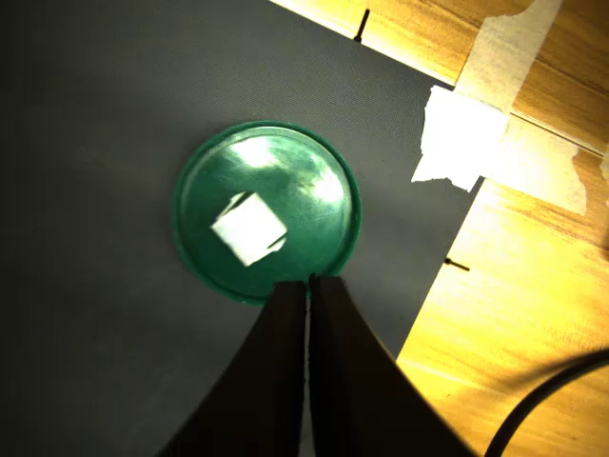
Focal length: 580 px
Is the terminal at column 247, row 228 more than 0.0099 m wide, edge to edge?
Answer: Yes.
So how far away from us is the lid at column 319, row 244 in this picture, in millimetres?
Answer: Maybe 211 mm.
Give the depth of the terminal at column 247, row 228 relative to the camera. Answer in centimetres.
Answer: Close to 20.5 cm.
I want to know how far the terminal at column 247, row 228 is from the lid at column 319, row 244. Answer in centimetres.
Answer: ~2.7 cm
